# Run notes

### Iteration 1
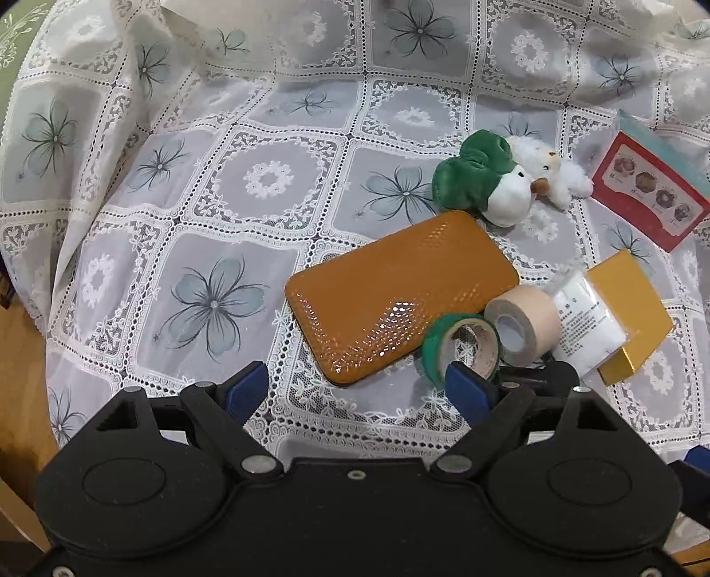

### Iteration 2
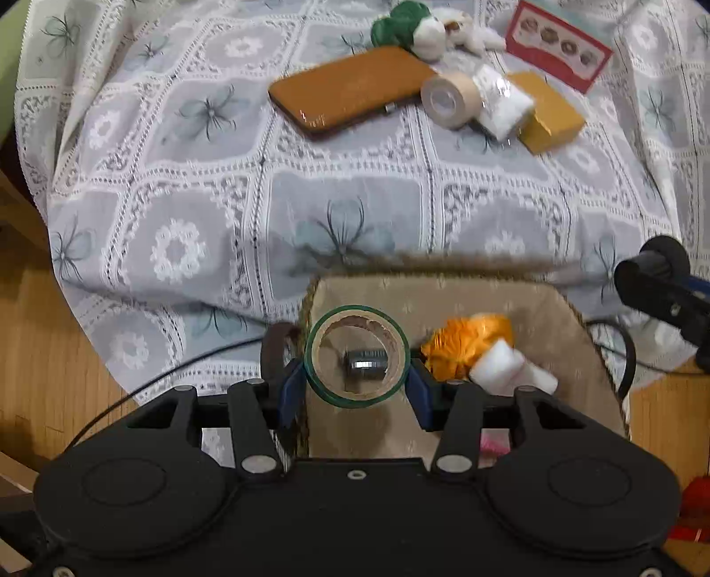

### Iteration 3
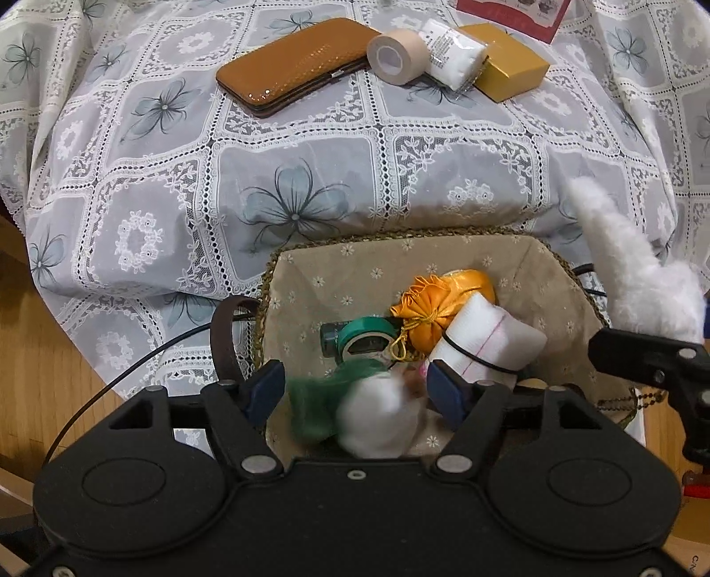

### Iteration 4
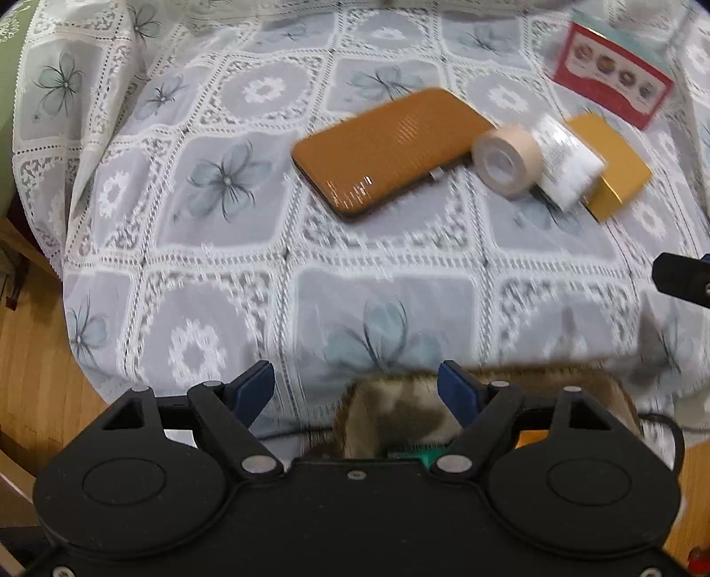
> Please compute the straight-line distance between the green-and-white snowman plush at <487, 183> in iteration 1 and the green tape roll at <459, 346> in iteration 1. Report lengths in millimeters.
122 mm
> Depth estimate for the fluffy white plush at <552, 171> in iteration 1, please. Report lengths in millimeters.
250 mm
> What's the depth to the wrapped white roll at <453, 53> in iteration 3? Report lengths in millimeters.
211 mm
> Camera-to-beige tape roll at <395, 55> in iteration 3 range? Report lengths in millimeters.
214 mm
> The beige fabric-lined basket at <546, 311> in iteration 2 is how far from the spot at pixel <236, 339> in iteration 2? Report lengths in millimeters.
278 mm
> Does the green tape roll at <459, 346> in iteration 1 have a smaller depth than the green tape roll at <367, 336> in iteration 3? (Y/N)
Y
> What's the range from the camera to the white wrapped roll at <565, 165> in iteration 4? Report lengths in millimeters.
187 mm
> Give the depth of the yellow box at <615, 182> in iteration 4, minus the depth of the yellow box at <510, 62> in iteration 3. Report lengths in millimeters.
-34 mm
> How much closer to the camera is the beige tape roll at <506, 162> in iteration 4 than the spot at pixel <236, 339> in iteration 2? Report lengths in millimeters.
65 mm
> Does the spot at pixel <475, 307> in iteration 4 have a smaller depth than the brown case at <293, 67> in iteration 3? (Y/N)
Y
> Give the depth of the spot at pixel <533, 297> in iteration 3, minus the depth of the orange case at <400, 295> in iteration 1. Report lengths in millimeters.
55 mm
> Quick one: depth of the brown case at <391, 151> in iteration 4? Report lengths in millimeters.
213 mm
